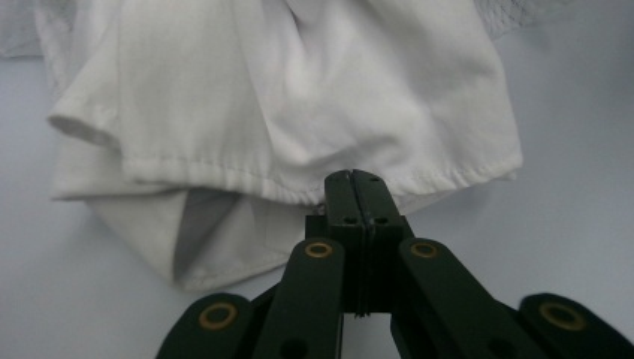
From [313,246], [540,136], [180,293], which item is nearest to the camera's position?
[313,246]

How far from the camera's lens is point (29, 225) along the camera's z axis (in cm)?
11.4

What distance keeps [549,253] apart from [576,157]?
50 mm

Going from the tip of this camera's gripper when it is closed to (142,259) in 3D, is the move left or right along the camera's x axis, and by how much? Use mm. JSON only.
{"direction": "left", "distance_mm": 71}

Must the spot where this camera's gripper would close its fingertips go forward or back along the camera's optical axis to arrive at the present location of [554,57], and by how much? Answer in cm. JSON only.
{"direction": "forward", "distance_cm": 5.4}

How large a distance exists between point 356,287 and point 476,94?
0.07m

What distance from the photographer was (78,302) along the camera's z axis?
0.11 m

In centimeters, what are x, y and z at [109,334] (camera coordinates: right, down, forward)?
(-6.7, 5.0, 10.4)

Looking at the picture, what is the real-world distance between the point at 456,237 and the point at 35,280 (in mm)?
151

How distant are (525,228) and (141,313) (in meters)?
0.15

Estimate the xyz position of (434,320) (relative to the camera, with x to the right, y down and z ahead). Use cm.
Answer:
(1.9, 2.2, 5.1)

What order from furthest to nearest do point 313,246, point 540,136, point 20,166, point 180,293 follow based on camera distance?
point 540,136 → point 20,166 → point 180,293 → point 313,246

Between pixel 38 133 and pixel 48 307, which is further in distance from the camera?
pixel 38 133

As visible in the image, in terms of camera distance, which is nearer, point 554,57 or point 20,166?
point 20,166

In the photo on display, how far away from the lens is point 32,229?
114 millimetres

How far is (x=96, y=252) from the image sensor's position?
11.3 centimetres

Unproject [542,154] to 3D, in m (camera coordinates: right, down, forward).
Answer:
(0.102, -0.011, 0.147)

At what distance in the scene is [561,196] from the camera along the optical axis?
0.459 ft

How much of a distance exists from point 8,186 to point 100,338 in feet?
0.22

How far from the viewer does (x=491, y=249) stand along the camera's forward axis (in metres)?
0.13

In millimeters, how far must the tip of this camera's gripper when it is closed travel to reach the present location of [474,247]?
57

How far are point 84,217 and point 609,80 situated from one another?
24.7 centimetres

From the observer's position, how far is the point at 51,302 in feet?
0.35

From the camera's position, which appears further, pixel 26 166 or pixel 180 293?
pixel 26 166

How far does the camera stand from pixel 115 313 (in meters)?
0.11

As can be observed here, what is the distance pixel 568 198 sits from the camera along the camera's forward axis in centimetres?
14.0

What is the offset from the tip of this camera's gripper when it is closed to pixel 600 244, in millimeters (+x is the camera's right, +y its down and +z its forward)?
(108, 19, 20)
